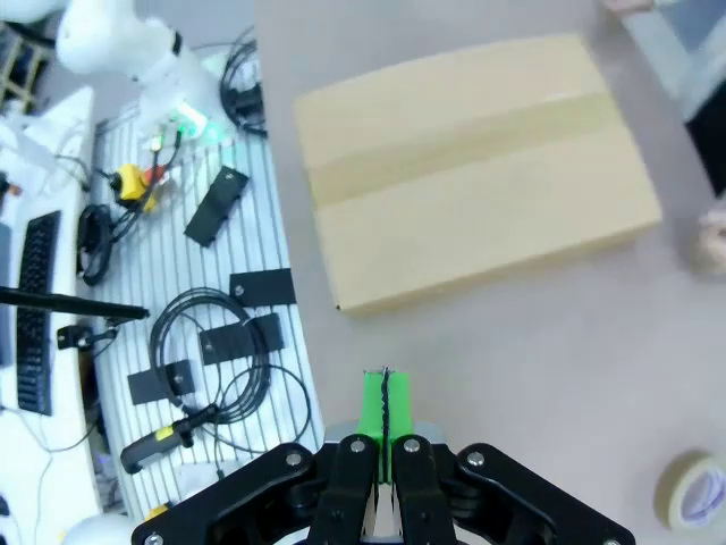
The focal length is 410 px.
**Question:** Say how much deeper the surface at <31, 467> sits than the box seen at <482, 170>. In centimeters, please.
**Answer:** 25.6 centimeters

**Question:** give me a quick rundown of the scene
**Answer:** A gripper with green fingertips points toward a plain work surface with a cardboard box and a roll of tape on it. To the left is a grooved metal platform with a white robot arm, coiled black cables and several flat black plates. A keyboard sits on a white surface at the far left.

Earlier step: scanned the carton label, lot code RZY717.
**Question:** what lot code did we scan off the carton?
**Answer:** Lot code RZY717

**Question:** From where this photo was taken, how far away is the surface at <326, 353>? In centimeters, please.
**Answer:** 49.0 centimeters

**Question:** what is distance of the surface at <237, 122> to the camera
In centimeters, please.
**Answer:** 71.5 centimeters

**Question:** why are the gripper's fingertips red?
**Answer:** They aren't red, the fingertips are bright green.

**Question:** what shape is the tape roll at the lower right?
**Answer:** It's round, like a ring with a hole in the middle.

